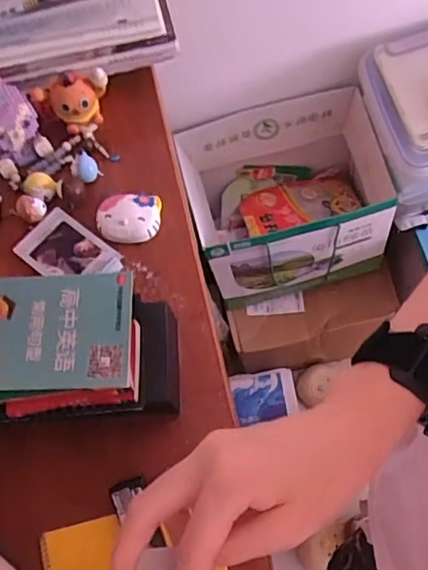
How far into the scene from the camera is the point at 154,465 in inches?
19.94

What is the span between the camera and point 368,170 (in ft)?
3.705

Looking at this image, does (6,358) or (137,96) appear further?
(137,96)

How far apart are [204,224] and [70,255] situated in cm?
62.8

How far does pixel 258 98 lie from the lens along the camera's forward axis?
1.048 meters

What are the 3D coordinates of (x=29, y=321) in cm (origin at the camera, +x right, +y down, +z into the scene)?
(-14.7, 3.5, 46.9)

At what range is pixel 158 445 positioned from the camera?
1.706 feet

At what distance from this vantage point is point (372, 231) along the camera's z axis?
3.382 feet

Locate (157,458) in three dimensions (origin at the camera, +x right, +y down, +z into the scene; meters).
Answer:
(-0.053, 0.169, 0.511)

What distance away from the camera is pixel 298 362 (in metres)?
1.322

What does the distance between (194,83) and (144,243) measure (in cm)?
49.7

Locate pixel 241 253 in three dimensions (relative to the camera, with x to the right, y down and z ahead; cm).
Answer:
(5.4, -4.7, 99.7)

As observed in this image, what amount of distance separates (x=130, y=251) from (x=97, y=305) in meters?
0.139

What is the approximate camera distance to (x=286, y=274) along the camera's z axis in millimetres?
1117

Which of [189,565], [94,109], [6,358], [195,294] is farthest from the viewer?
[94,109]

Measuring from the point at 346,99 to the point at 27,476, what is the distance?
0.875m

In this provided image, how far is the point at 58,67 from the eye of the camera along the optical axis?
0.659m

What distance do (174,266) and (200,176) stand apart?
2.101 feet

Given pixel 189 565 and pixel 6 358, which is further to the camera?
pixel 6 358

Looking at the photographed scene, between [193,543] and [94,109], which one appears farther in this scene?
[94,109]

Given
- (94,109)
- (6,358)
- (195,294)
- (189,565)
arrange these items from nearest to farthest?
(189,565)
(6,358)
(195,294)
(94,109)

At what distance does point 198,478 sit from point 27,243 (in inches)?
17.04

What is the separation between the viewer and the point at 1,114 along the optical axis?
0.612 meters
